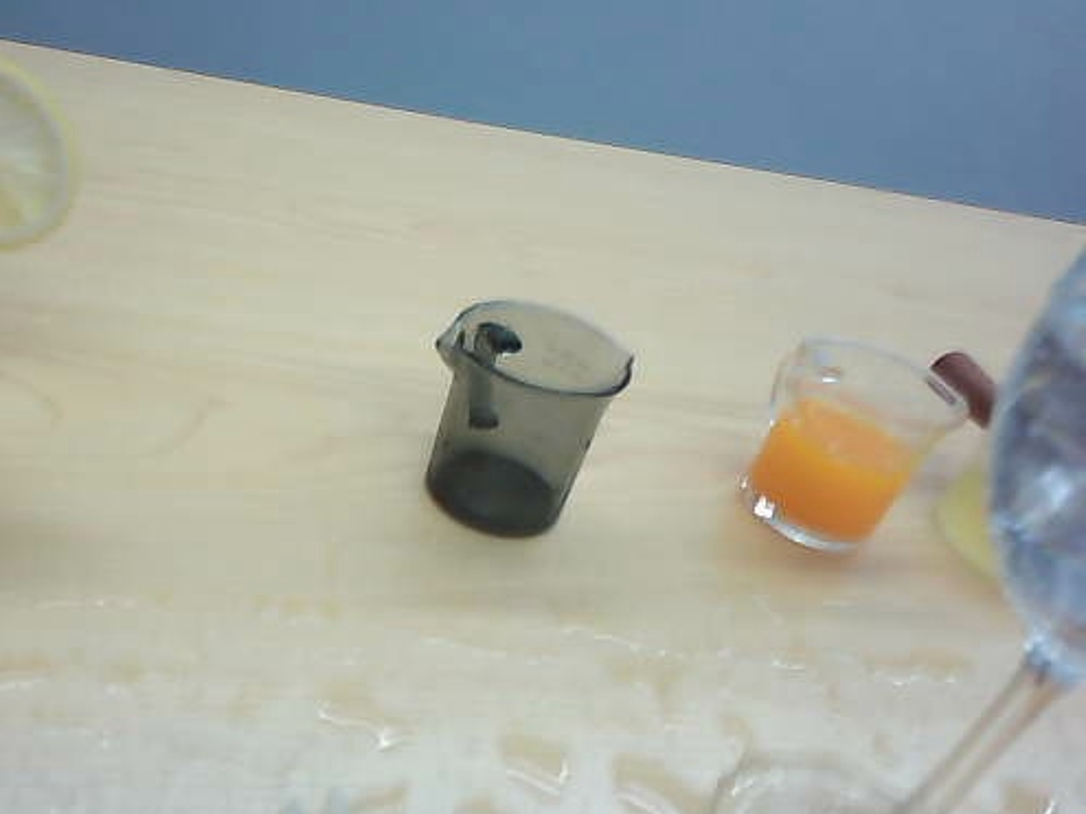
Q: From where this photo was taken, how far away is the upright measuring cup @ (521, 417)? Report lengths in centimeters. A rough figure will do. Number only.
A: 31
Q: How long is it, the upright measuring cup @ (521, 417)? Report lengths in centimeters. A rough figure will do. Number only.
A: 8
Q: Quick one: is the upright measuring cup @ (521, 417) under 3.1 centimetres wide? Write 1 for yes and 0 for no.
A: 0
